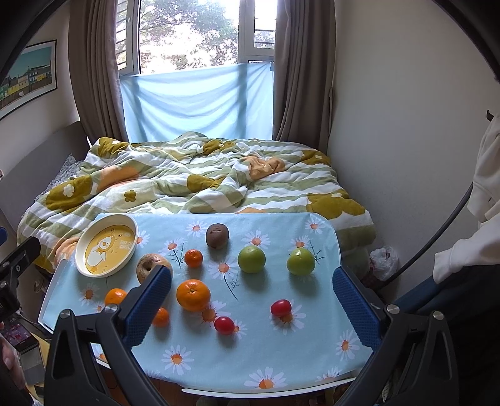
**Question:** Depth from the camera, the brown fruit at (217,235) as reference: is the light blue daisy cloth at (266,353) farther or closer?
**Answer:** closer

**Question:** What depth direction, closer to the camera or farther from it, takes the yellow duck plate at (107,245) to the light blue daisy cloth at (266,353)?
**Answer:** closer

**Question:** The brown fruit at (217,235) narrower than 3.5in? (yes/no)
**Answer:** yes

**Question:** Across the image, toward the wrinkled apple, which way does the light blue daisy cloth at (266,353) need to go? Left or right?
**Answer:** left

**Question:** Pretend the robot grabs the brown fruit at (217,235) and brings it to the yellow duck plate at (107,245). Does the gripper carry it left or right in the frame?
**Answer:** left

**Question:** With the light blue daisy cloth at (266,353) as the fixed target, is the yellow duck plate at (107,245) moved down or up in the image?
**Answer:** down

